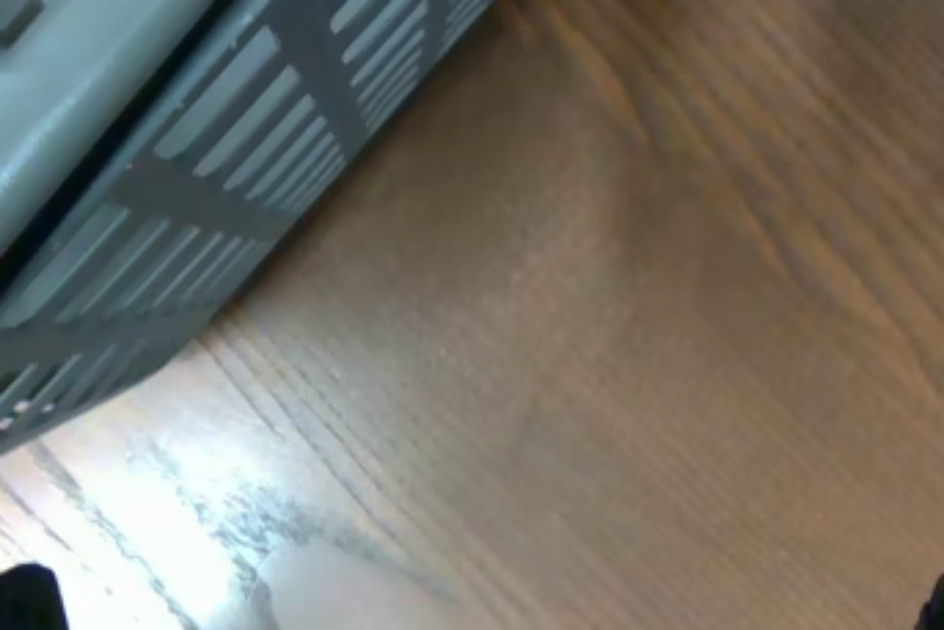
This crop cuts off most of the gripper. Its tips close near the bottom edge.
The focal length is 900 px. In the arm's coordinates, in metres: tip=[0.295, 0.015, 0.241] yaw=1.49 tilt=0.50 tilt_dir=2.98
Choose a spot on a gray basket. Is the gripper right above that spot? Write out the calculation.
Gray basket: at (48, 185)
Spot straight below the gripper: (449, 422)
Gap right in the image ≈ -0.051 m
Gap up in the image ≈ 0.047 m
Image right, in the arm's axes = (cos(yaw), sin(yaw)) = (cos(1.49), sin(1.49)) = (0.081, 0.997)
Image up, in the arm's axes = (-sin(yaw), cos(yaw)) = (-0.997, 0.081)
Move = gap right * image right + gap up * image up = -0.051 * (0.081, 0.997) + 0.047 * (-0.997, 0.081) = (-0.051, -0.047) m
New position = tip + move = (0.295, 0.015) + (-0.051, -0.047) = (0.244, -0.032) m
Length of the move = sqrt((-0.051)^2 + (-0.047)^2) = 0.069 m
Lined up (within 0.02 m)? 0.069 >= 0.02, so no
